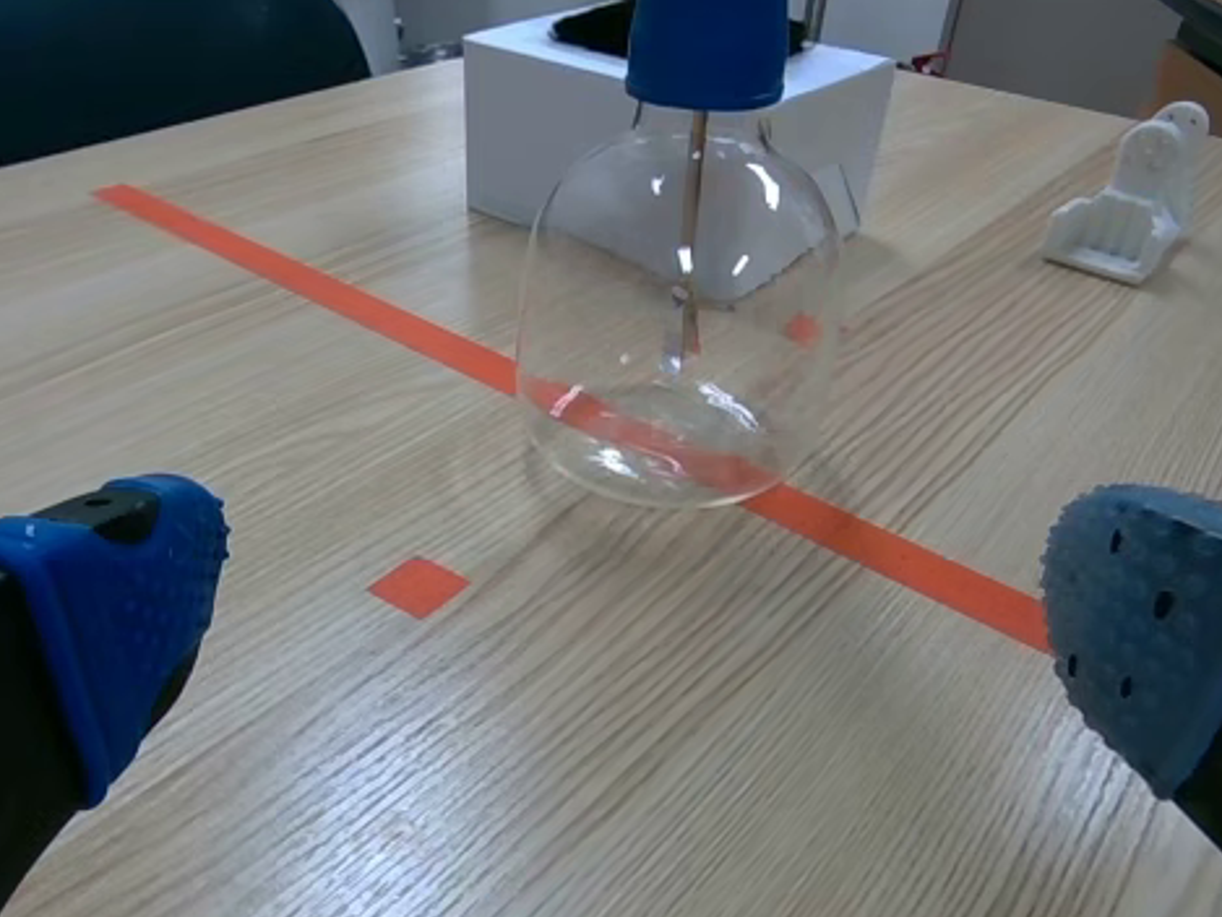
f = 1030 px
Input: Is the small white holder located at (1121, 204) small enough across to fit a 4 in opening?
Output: Yes.
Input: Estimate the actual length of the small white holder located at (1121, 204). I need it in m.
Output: 0.081 m.
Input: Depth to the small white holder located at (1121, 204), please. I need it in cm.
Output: 45.5 cm.
